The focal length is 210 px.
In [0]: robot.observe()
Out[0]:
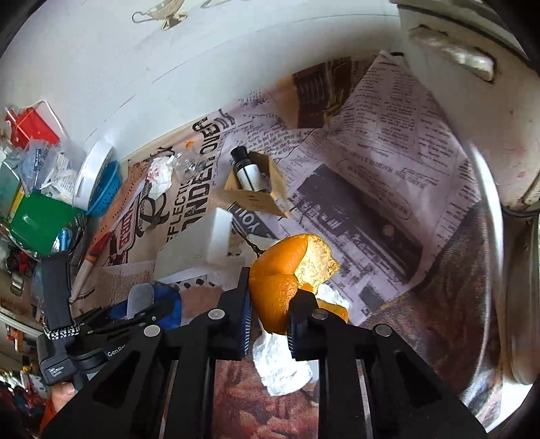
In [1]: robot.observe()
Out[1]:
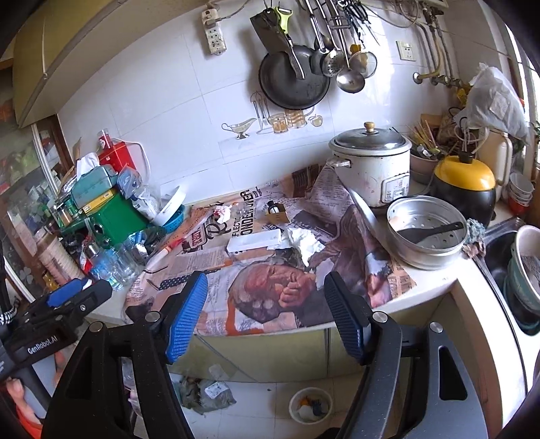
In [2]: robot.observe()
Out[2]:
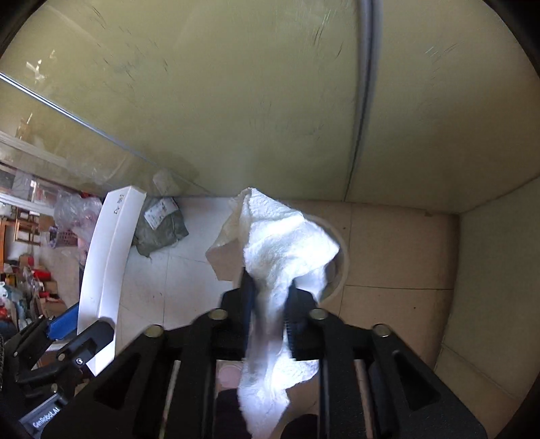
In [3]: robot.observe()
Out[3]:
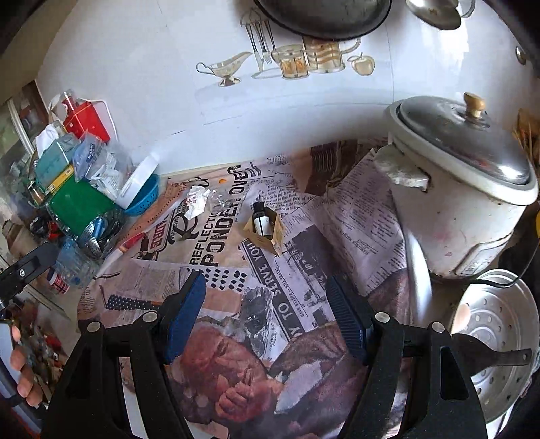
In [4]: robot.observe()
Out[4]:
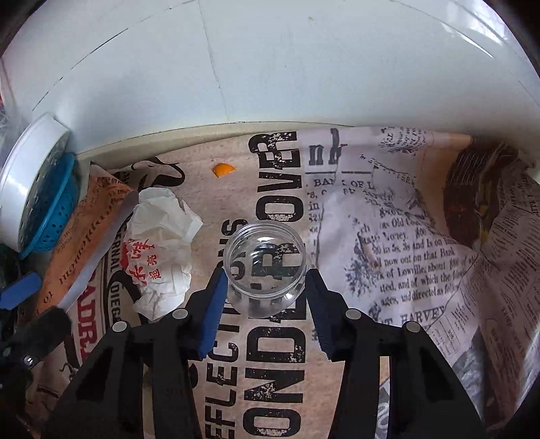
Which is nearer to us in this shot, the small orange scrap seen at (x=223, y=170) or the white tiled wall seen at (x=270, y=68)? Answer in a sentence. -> The white tiled wall is closest.
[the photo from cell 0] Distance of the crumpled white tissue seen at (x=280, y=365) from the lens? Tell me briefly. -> About 14.7 centimetres from the camera.
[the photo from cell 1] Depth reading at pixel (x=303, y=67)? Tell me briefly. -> Somewhere near 49.4 centimetres.
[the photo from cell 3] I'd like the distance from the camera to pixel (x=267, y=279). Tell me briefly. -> 32.6 centimetres or so.
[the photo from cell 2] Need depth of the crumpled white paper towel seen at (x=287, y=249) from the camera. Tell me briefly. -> Maybe 11.0 centimetres.
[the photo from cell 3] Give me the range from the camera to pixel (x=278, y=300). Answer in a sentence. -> It's about 29.8 centimetres away.
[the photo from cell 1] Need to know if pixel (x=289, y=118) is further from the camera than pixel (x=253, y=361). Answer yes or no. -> yes
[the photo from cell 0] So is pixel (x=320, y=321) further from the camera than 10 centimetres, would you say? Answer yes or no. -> no
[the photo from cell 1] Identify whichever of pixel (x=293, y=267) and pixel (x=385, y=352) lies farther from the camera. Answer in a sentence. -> The farther one is pixel (x=293, y=267).
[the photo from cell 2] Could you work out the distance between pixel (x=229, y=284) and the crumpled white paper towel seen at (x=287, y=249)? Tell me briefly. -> Approximately 50.2 centimetres.
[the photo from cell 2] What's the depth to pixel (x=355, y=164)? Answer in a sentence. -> It's about 26.3 centimetres away.
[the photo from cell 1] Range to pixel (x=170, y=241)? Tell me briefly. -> 69.4 centimetres, roughly.
